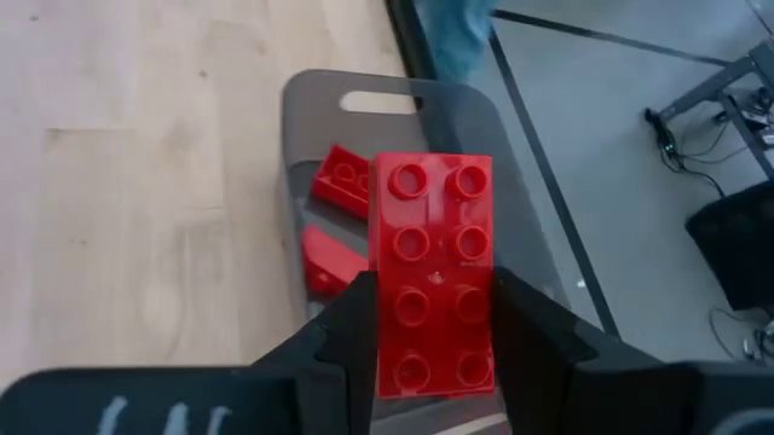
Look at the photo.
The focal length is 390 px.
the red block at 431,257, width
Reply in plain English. To fit around the red block at 431,257, the fingers should spread 0.029 m.
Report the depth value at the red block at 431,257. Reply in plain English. The picture puts the red block at 431,257 at a depth of 0.100 m.
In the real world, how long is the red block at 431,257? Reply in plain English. Taking its longest dimension, the red block at 431,257 measures about 0.061 m.
